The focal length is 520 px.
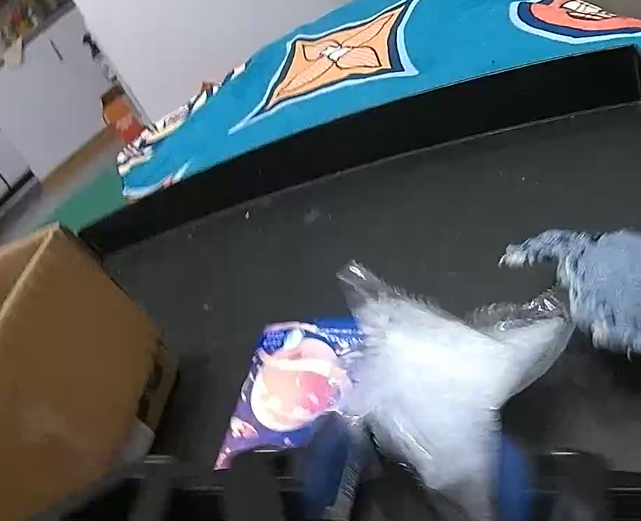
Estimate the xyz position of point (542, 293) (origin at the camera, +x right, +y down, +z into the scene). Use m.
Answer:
(0.081, 0.012, 0.181)

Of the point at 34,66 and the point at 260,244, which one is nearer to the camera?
the point at 260,244

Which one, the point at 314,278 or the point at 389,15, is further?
the point at 389,15

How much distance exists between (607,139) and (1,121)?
9.464ft

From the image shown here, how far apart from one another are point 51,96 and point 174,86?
136.0 centimetres

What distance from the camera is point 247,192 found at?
0.334 m

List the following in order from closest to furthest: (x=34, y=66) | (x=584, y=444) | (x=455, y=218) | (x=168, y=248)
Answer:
1. (x=584, y=444)
2. (x=455, y=218)
3. (x=168, y=248)
4. (x=34, y=66)

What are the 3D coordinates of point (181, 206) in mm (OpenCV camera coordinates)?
(-97, -38, 357)

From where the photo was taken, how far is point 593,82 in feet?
0.754

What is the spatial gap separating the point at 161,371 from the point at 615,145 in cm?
23.9

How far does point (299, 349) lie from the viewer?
19.4 centimetres

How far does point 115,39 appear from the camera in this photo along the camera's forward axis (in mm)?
1346

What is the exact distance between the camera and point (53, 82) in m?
2.331

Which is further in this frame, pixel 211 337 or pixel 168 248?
pixel 168 248

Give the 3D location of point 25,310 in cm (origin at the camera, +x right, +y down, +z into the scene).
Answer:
(-11.7, 1.7, 18.2)

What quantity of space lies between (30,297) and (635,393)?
0.220 m

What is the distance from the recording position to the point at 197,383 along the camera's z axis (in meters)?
0.247

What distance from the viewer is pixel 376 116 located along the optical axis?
27.8 cm

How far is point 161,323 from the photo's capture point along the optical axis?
0.301 m

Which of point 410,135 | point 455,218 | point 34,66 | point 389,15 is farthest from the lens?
point 34,66

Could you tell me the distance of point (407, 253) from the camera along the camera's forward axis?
0.767ft

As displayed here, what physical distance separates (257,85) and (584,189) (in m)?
0.406

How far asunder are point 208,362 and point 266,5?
4.713 feet
